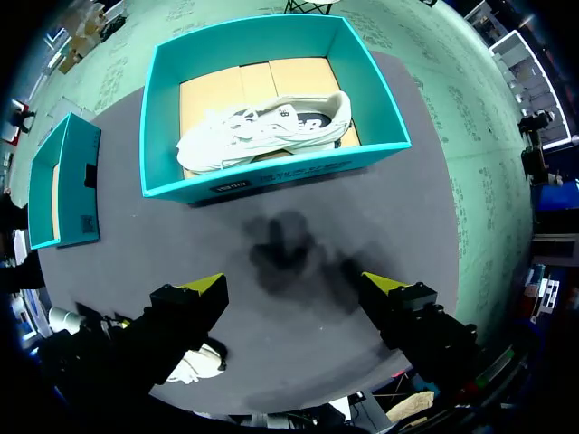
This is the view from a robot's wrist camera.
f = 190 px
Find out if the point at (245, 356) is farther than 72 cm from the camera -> no
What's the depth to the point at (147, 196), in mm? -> 183 mm
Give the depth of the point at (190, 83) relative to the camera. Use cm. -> 31.7 cm
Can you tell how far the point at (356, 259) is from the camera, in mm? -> 355 mm
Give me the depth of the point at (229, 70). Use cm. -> 32.8 cm
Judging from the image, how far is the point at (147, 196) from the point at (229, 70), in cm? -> 32.7 cm
